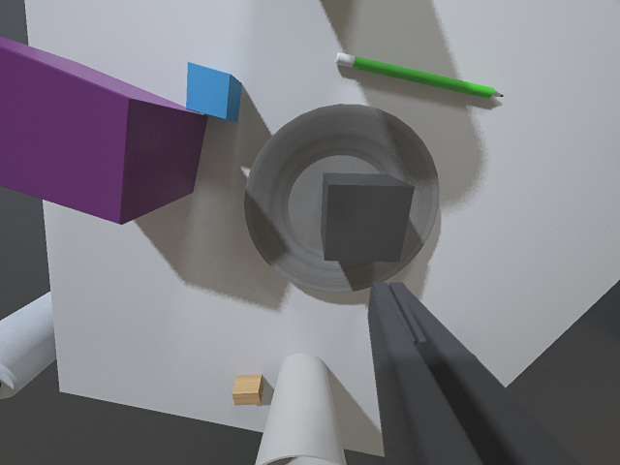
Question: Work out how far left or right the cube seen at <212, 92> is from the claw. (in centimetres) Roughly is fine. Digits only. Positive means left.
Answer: +10

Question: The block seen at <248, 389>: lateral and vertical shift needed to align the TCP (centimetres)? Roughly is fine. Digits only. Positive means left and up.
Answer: (+12, -23)

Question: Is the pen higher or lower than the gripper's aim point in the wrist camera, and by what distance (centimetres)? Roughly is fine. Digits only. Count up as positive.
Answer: +11

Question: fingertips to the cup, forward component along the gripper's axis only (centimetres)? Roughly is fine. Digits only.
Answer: 5

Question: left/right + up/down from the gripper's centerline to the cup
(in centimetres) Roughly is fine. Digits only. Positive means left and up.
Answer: (+4, -18)

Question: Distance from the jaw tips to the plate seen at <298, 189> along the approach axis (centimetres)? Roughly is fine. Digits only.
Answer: 13

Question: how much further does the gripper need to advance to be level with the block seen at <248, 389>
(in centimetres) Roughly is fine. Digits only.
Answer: 11

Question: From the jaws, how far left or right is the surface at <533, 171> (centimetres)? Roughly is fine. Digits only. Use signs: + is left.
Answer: -17

